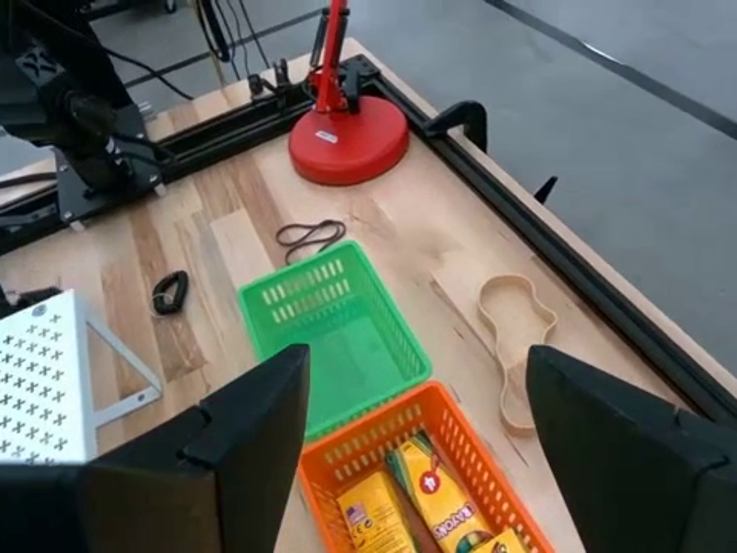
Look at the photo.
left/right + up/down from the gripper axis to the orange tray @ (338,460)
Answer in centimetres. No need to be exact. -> It's 3 centimetres left and 19 centimetres down.
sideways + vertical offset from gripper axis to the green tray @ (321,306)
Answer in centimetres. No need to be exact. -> It's 6 centimetres left and 13 centimetres down in the gripper's frame.
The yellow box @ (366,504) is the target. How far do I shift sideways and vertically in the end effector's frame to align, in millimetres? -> Aligning the claw with the yellow box @ (366,504) in the gripper frame takes 15 millimetres left and 207 millimetres down.
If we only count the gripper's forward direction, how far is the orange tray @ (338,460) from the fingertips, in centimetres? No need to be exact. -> That'd be 19 centimetres.
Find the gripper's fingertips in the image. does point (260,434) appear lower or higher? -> In the image, point (260,434) appears lower than the gripper's fingertips.
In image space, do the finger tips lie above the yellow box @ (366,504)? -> Yep.
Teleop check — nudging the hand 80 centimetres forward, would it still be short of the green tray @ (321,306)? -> nope
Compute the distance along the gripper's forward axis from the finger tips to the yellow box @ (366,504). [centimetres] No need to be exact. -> Around 17 centimetres to go.
